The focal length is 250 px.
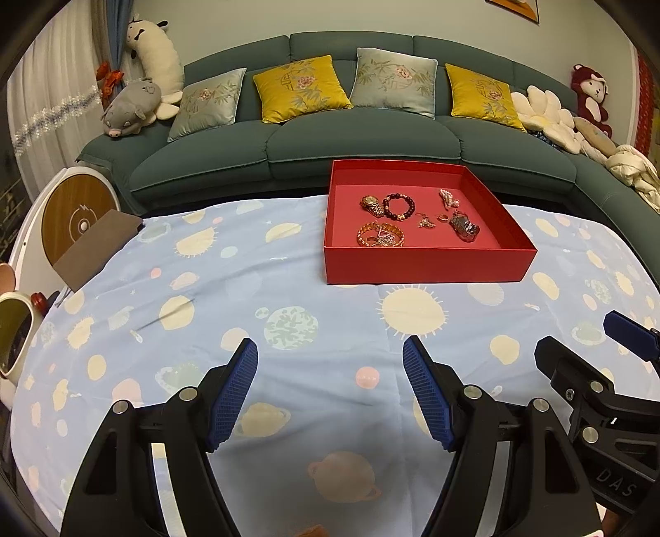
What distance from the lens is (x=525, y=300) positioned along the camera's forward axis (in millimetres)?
231

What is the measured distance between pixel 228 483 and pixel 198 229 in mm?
348

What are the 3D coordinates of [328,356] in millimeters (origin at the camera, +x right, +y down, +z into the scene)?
(-2, 67, 211)

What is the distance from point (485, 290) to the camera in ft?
0.808

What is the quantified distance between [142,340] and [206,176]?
806mm

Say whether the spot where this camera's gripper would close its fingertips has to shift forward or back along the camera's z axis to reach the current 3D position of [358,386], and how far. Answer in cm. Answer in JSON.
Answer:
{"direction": "forward", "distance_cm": 5.9}

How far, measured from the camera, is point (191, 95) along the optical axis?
0.965m

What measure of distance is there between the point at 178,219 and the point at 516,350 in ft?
1.702

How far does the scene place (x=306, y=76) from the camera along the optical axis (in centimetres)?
93.8

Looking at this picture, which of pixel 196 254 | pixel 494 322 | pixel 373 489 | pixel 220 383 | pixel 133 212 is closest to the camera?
pixel 220 383

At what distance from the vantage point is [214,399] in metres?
0.072

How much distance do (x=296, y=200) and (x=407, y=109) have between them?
0.961m

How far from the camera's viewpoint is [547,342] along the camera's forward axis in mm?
90

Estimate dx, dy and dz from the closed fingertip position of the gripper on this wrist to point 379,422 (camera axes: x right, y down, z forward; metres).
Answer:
(0.036, 0.073, 0.037)

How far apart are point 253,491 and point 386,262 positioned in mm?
228

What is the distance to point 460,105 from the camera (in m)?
0.923

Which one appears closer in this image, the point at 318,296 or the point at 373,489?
the point at 373,489

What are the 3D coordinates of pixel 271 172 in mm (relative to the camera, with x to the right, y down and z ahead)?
(-217, -380, 853)

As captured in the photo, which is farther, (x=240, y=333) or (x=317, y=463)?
(x=240, y=333)

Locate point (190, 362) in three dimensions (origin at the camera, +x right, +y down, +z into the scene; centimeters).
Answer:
(-13.4, 8.0, 20.7)

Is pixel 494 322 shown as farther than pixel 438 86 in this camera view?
No

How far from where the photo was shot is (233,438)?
0.159m

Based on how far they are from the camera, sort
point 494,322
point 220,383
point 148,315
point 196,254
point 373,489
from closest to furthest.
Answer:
1. point 220,383
2. point 373,489
3. point 494,322
4. point 148,315
5. point 196,254

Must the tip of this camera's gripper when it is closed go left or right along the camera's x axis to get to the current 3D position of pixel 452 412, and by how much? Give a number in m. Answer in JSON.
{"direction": "right", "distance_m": 0.038}

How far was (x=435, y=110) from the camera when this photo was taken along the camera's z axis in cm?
100.0

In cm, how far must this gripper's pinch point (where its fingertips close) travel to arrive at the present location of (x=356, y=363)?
8.4

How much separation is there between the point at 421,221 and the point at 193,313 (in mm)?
313
